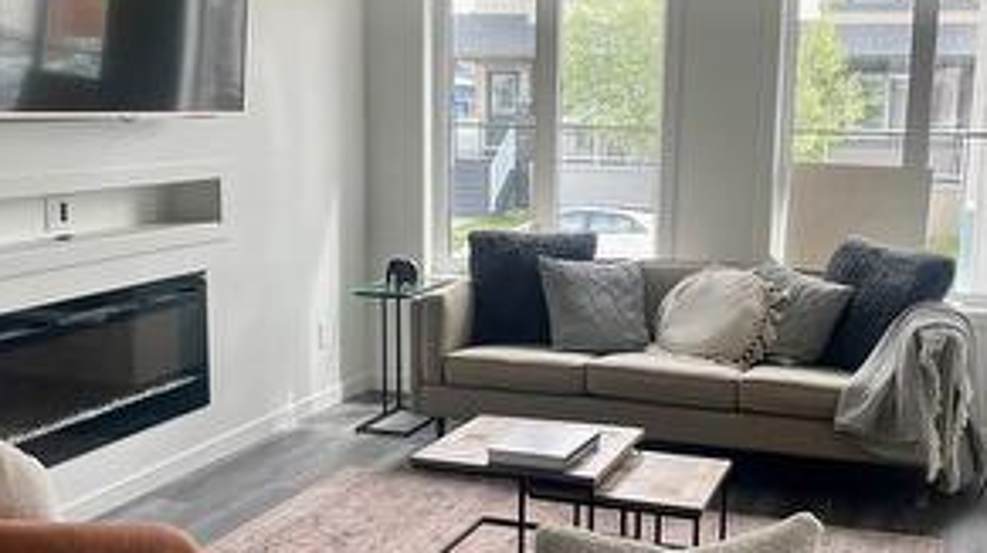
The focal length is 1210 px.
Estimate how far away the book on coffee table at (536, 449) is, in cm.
351.6
